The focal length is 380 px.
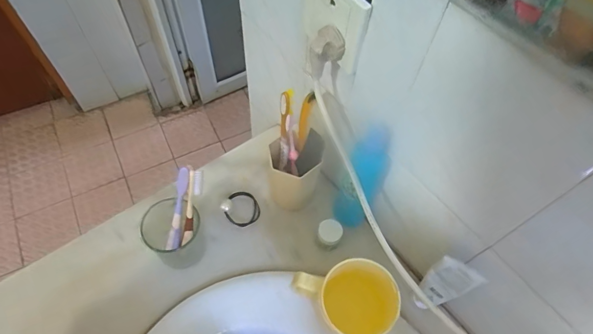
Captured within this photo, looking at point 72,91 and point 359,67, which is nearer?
point 359,67

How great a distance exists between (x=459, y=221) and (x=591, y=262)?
0.119 metres

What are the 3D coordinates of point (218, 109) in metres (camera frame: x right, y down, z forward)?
(-0.336, -0.249, 1.667)

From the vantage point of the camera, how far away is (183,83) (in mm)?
1582

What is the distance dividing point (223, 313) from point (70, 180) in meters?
1.234

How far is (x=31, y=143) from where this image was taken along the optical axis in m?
1.544

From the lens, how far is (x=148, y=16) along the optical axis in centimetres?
132.9

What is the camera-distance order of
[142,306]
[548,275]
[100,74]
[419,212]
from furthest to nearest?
[100,74] → [142,306] → [419,212] → [548,275]

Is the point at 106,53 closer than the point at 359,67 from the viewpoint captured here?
No

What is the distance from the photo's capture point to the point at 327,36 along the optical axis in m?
0.391

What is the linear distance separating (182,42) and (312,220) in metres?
1.103

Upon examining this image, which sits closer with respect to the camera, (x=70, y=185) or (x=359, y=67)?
(x=359, y=67)

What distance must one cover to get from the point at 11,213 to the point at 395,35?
157.7 centimetres

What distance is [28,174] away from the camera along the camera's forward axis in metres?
1.479

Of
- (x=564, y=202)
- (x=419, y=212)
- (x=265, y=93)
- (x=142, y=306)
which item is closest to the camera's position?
(x=564, y=202)

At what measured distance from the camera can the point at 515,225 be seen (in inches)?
13.74

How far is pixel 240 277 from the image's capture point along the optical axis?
0.529 m

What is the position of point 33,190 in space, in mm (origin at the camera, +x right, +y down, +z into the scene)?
(-994, 88, 1450)

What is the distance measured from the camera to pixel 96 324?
496 mm

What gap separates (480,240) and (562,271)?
74 millimetres

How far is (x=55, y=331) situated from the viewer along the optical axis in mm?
490

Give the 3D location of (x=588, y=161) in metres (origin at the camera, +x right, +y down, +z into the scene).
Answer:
(0.199, -0.004, 0.262)

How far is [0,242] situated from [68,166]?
0.342 m
